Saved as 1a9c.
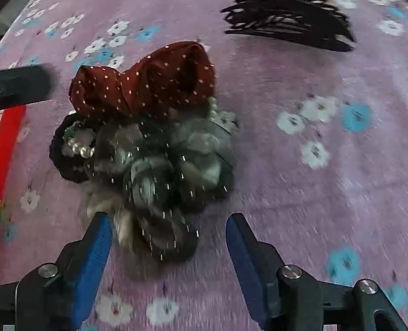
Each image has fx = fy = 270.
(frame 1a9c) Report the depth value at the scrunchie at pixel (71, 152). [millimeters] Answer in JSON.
{"value_mm": 206}
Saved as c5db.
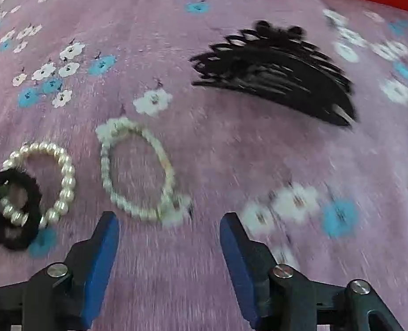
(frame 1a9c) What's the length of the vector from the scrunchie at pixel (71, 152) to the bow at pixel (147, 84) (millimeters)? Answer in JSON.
{"value_mm": 106}
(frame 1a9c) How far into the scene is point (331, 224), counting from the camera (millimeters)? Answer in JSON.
{"value_mm": 147}
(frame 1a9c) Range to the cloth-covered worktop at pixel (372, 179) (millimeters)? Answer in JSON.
{"value_mm": 149}
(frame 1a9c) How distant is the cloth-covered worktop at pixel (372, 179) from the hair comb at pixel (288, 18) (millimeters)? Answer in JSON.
{"value_mm": 138}
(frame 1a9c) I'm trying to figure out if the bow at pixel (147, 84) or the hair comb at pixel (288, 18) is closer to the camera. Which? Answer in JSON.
{"value": "bow"}
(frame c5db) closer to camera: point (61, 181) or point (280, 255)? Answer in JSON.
{"value": "point (280, 255)"}
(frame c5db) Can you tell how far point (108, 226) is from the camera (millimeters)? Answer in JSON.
{"value_mm": 102}
